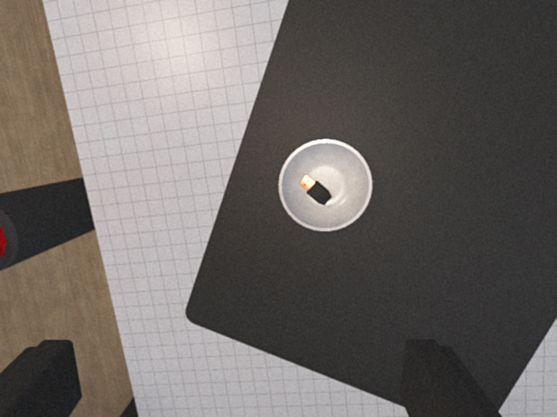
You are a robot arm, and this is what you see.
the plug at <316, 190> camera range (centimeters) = 36.8
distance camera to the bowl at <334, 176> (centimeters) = 37.4
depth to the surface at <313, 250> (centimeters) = 39.7
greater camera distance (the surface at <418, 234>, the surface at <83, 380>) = surface at <83, 380>
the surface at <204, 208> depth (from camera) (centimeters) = 40.1
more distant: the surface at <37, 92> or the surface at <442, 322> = surface at <37, 92>
